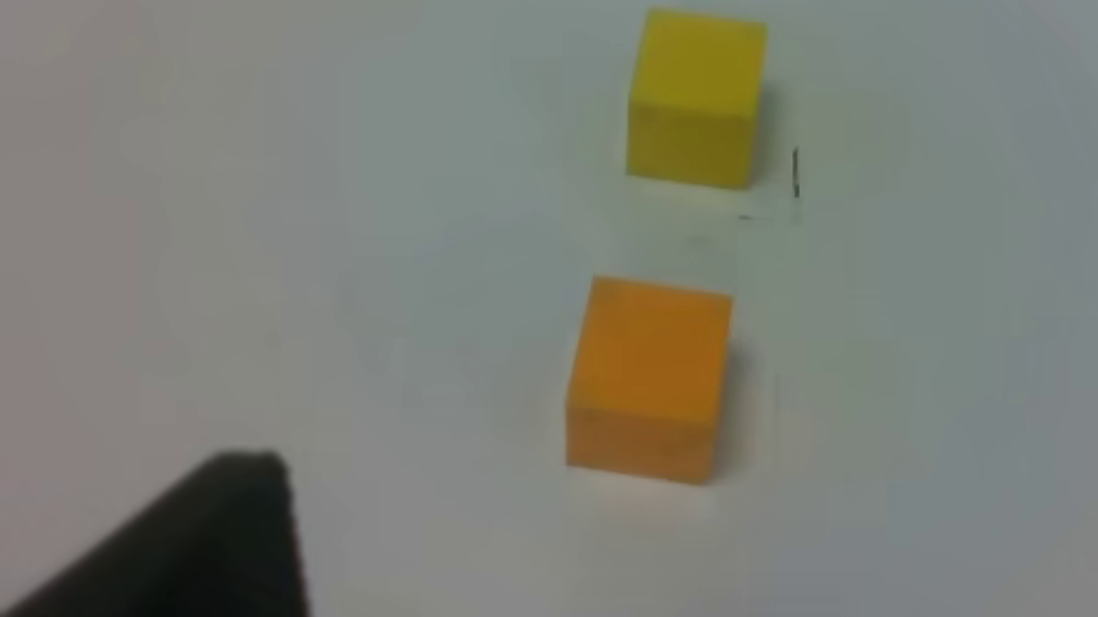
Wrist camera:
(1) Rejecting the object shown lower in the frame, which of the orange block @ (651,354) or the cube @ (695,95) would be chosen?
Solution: the cube
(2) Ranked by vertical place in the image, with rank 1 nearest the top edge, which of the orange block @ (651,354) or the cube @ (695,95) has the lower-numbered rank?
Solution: the cube
